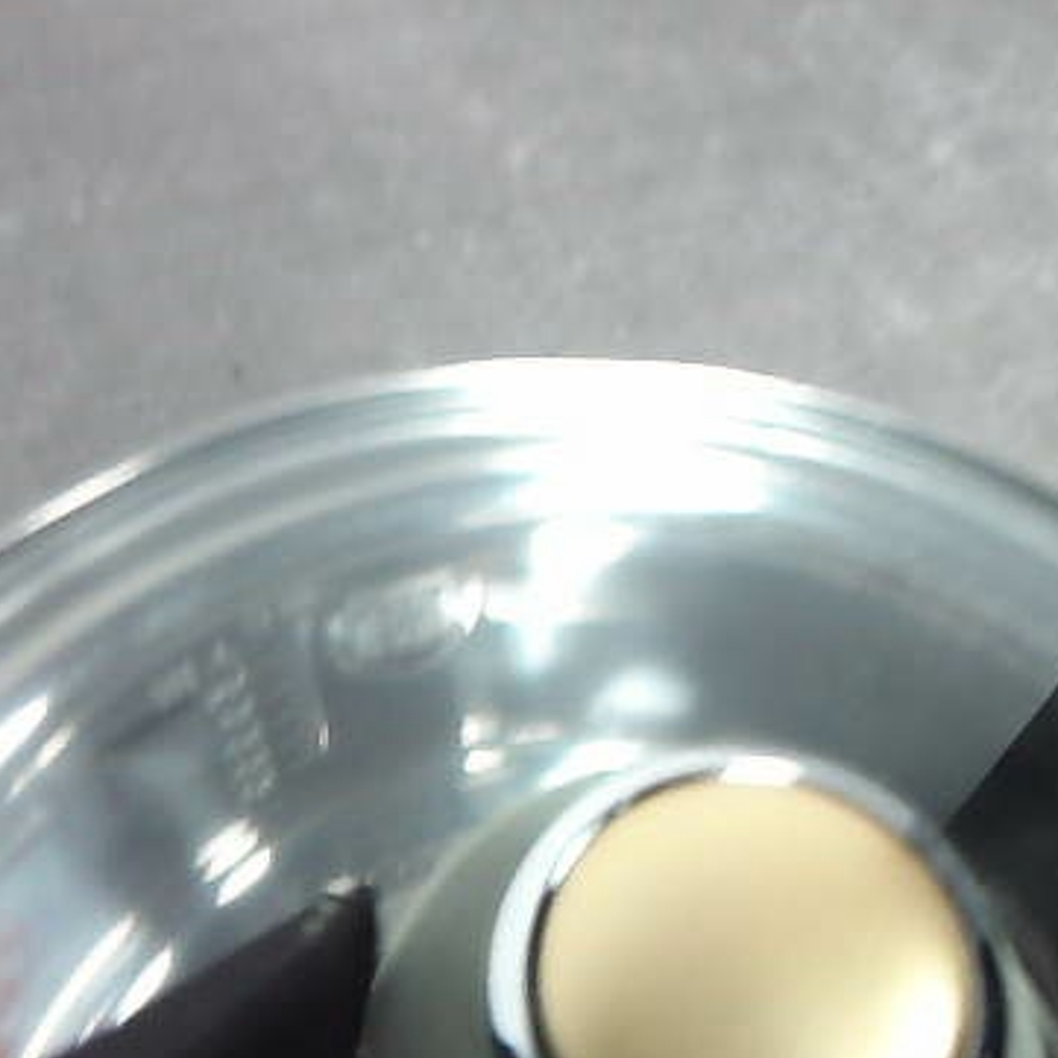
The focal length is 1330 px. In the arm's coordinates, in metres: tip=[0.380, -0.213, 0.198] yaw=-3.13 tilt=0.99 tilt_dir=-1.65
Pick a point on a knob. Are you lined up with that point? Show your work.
Knob: at (760, 1012)
Spot straight below the gripper: (724, 921)
Error right in the image ≈ 0.002 m
Error up in the image ≈ -0.014 m
Image right, in the arm's axes = (cos(yaw), sin(yaw)) = (cos(-3.13), sin(-3.13)) = (-1.000, -0.012)
Image up, in the arm's axes = (-sin(yaw), cos(yaw)) = (0.012, -1.000)
Move = error right × image right + error up × image up = 0.002 × (-1.000, -0.012) + (-0.014) × (0.012, -1.000) = (-0.002, 0.014) m
Goal = tip + move = (0.380, -0.213) + (-0.002, 0.014) = (0.378, -0.199) m
Length of the move = √((-0.002)² + 0.014²) = 0.014 m
Lined up (within 0.02 m)? 0.014 < 0.02, so yes
